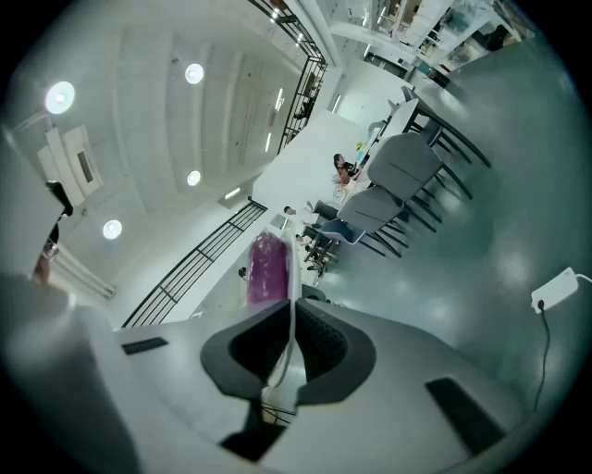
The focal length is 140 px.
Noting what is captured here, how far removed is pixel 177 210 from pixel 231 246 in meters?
2.993

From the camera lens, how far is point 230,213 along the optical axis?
559.8 centimetres

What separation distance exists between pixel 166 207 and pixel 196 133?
3263 millimetres

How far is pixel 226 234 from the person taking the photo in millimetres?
4844

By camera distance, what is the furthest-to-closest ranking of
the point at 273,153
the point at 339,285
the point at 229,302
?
1. the point at 273,153
2. the point at 229,302
3. the point at 339,285

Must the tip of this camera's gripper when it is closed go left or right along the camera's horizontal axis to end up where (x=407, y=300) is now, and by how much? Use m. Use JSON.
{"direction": "right", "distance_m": 0.949}

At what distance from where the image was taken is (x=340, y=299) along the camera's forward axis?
2145mm

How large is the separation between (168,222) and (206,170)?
3.181 metres

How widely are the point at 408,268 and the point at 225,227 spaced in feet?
17.953

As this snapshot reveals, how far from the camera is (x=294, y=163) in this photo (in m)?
4.402

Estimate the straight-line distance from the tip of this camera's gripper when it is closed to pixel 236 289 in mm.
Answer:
5358

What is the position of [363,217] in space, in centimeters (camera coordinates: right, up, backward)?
(56.7, 14.1, -109.3)

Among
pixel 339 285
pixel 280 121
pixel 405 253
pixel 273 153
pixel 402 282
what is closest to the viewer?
pixel 402 282

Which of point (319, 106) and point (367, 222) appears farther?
point (319, 106)

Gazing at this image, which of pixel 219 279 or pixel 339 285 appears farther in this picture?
pixel 219 279

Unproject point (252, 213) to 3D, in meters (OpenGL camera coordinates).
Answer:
(-1.848, 0.912, -6.002)

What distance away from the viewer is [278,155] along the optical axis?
4468 mm

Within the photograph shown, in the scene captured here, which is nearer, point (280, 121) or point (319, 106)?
point (319, 106)

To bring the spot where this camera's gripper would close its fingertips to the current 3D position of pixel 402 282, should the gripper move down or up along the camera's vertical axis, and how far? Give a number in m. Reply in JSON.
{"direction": "down", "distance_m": 0.403}

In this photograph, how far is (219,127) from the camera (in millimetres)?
4984

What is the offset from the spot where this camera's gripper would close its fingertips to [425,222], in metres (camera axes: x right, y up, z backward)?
(1.094, 0.148, -0.812)

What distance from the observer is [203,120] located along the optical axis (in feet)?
13.476

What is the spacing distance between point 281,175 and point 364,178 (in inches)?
165.25

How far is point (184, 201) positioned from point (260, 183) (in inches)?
135.38

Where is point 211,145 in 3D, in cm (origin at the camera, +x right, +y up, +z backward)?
(-384.8, 407.0, -526.5)

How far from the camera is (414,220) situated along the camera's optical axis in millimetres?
1279

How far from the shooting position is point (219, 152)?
233.30 inches
